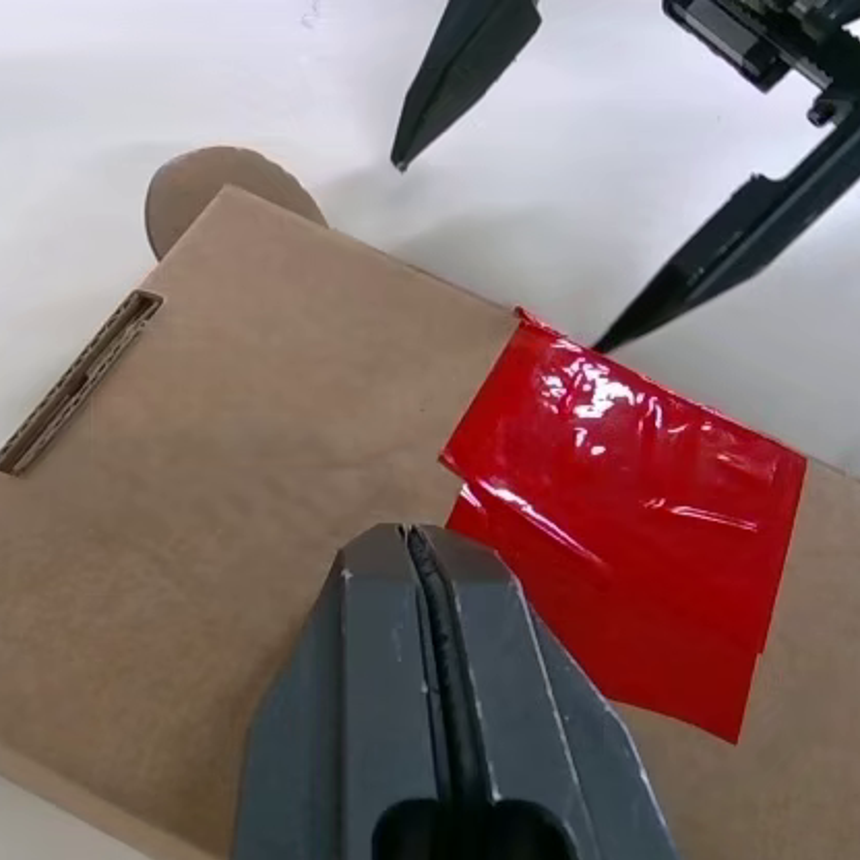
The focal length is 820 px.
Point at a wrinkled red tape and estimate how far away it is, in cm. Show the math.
Pixel: (623, 538)
Opposite edges: (446, 443), (772, 609)
Size in the image = √((772 - 446)² + (609 - 443)²) = 366 px
True size ≈ 5.1 cm
Distance from the camera = focal length · true size / size in the image = 820 · 5.1 / 366 = 11.4 cm
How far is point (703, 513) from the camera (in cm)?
11.9
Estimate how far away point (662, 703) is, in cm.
10.3
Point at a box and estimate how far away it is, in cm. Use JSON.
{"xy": [145, 559], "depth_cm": 10.3}
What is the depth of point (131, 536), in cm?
10.4
